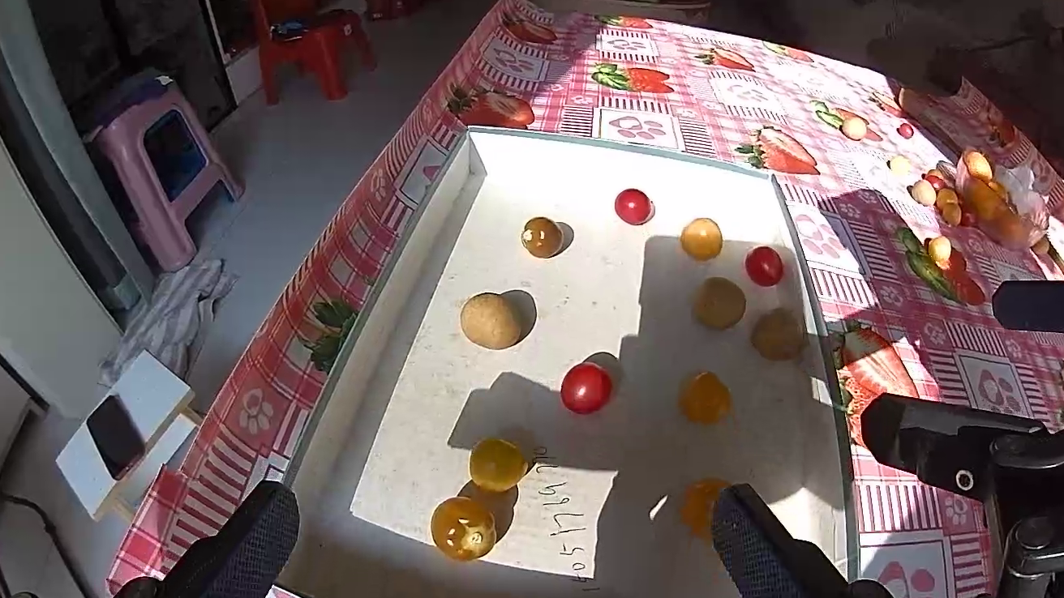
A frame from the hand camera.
Which lies at the greater depth: the tan round fruit seen at (x=491, y=323) or the strawberry-print cloth seen at (x=667, y=85)?
[1] the tan round fruit
[2] the strawberry-print cloth
2
What's the z-distance of the shallow white tray seen at (x=594, y=575) from the camera?
[1] 23.5 cm
[2] 16.5 cm
2
Quick check: the tan round fruit seen at (x=491, y=323) wider than 1.3 cm?
[1] No
[2] Yes
2
Give me the depth of the red tomato seen at (x=585, y=389).
[1] 39.0 cm
[2] 76.7 cm
[3] 19.8 cm
3
To grasp the red tomato seen at (x=585, y=389), what opening width is needed, in cm?
2.1 cm
